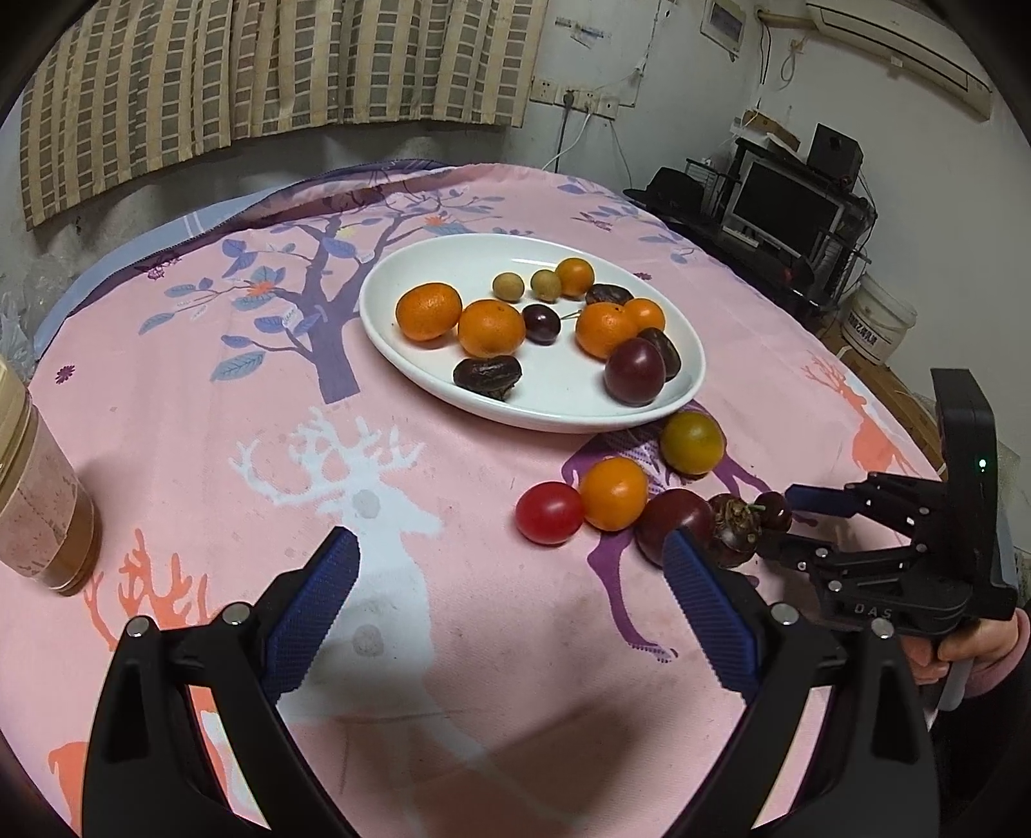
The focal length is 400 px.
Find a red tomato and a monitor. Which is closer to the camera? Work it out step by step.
Red tomato: pixel (549, 510), depth ≈ 17.0 cm
Monitor: pixel (785, 211), depth ≈ 105.8 cm
Compare the depths: 17.0 < 105.8
Closer to the camera: red tomato
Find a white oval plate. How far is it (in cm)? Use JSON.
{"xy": [560, 394], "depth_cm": 24.7}
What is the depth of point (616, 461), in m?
0.19
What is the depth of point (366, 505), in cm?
17.9
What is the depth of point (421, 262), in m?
0.31
